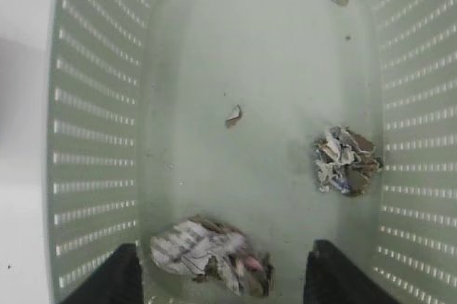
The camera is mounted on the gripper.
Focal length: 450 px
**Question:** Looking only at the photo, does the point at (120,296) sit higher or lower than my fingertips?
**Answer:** Lower

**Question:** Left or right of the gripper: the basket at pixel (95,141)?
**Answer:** Left

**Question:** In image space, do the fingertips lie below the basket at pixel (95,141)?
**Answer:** Yes

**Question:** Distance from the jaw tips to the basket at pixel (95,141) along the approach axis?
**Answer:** 85 mm

